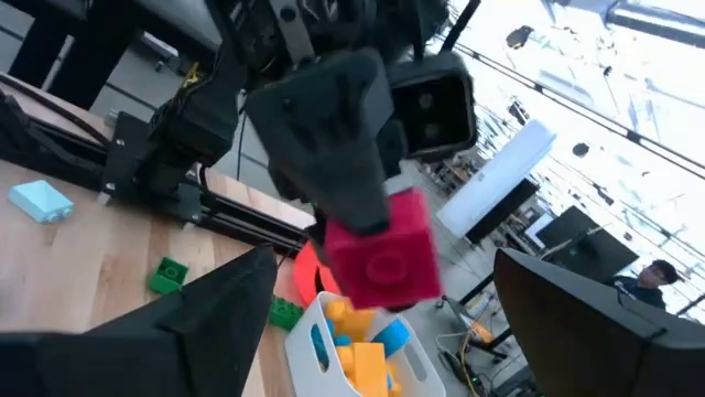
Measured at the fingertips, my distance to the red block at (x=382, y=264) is 0.3 cm.
